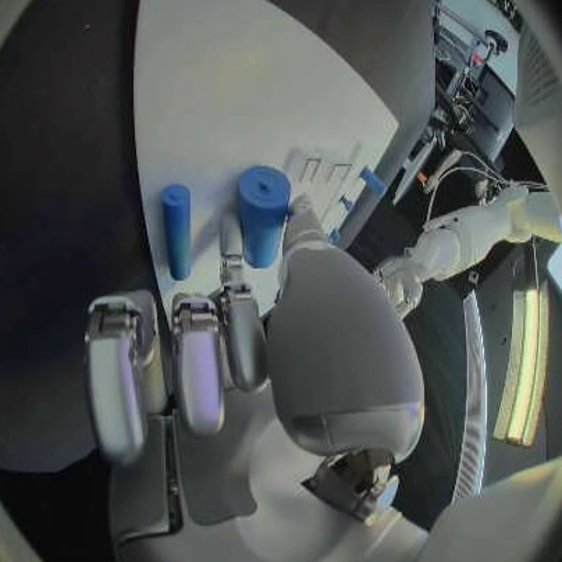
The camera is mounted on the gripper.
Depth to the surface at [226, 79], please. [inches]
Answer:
2.6 inches
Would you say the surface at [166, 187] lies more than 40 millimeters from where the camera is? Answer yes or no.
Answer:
yes
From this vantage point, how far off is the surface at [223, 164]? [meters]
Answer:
0.098 meters
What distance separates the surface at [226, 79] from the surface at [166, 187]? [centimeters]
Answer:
5.2 centimeters
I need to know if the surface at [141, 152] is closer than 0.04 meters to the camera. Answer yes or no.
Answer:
no
